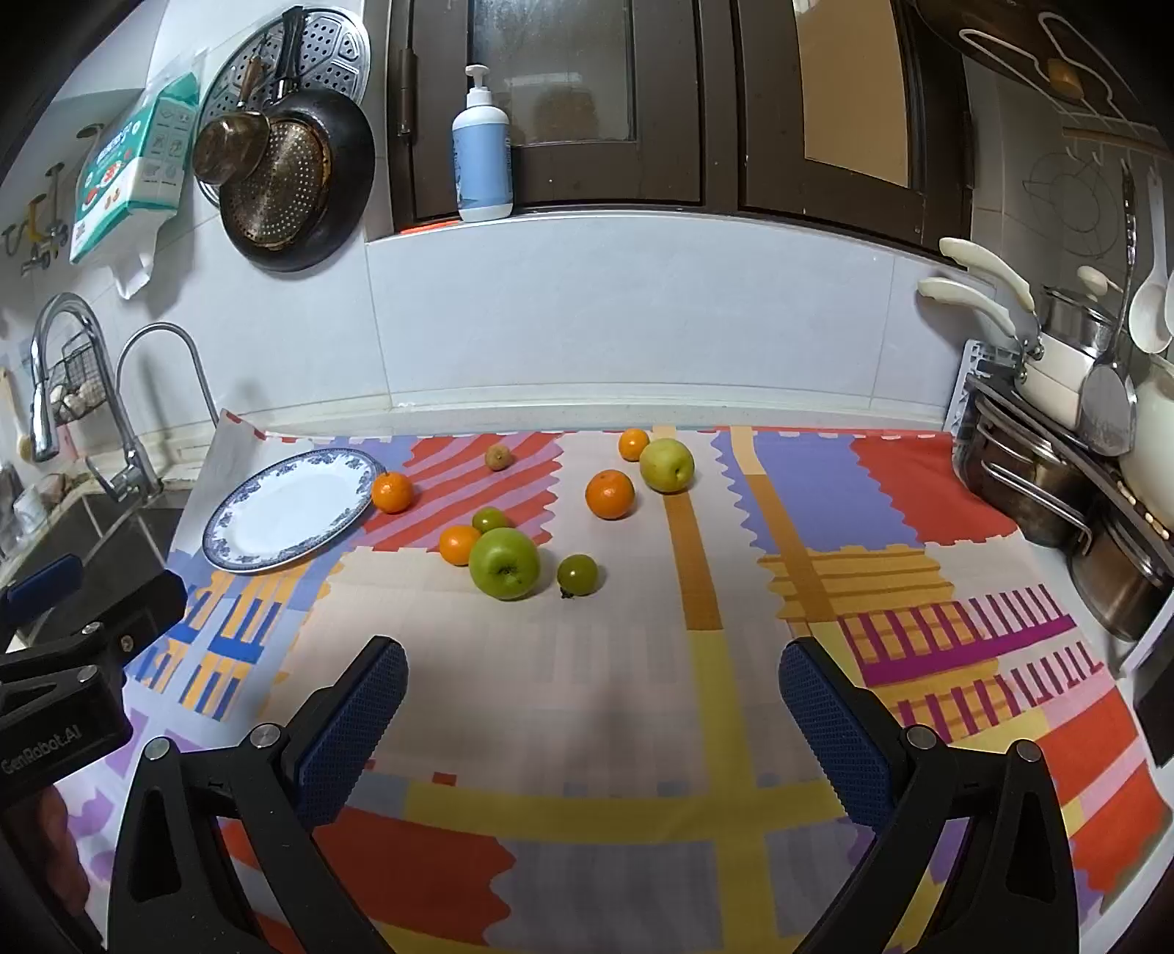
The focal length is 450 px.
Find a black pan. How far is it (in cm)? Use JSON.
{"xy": [344, 177], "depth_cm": 31.5}
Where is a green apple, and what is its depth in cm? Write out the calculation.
Position in the image: (503, 561)
Edge pixels: (472, 546), (537, 579)
Size in the image = sqrt((537 - 472)**2 + (579 - 546)**2) = 73 px
Physical size ~ 4.8 cm
Distance from the camera = focal length * physical size / size in the image = 450 * 4.8 / 73 = 29.6 cm
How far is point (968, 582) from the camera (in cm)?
29.5
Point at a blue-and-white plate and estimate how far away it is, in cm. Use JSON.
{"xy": [291, 508], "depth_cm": 40.9}
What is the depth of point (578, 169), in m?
0.403
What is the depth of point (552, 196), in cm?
42.1
